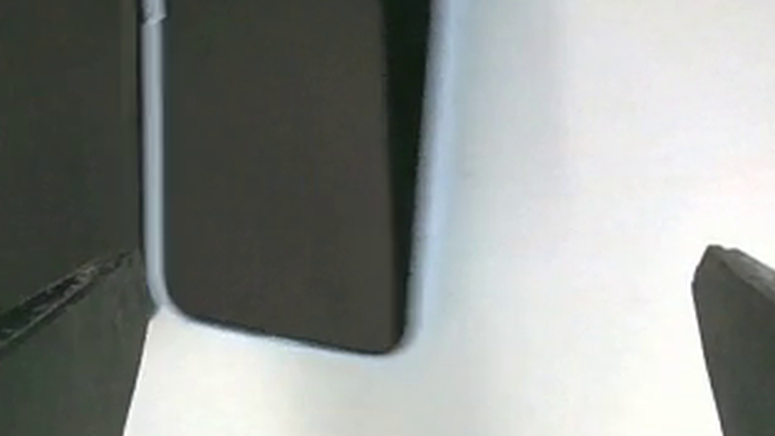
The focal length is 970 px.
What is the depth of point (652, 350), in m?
0.24
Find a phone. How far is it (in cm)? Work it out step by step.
Position in the image: (295, 45)
Endpoints: (163, 37), (430, 52)
Size in pixels = sqrt((430 - 163)^2 + (52 - 37)^2) = 267 px
Physical size: about 6.6 cm
Distance from the camera = focal length * physical size / size in pixels = 970 * 6.6 / 267 = 24.0 cm
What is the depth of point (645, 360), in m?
0.24
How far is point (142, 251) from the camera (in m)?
0.26
